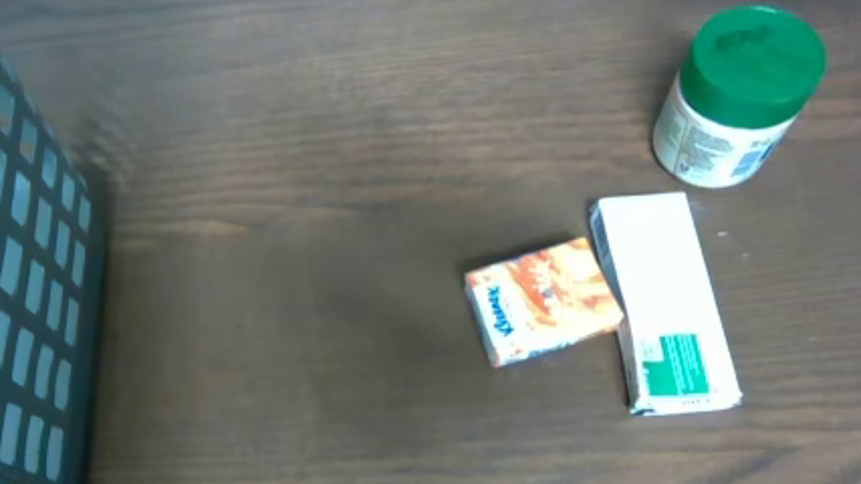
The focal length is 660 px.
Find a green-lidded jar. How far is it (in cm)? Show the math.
Location: (755, 65)
Opposite edges: (685, 62), (788, 130)
Size in pixels = √((788 − 685)² + (130 − 62)²) = 123 px
Actual size ≈ 6.7 cm
Distance = focal length × actual size ÷ size in pixels = 660 × 6.7 ÷ 123 = 36.0 cm
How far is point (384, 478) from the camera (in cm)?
36.5
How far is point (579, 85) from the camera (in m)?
0.452
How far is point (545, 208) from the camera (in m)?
0.417
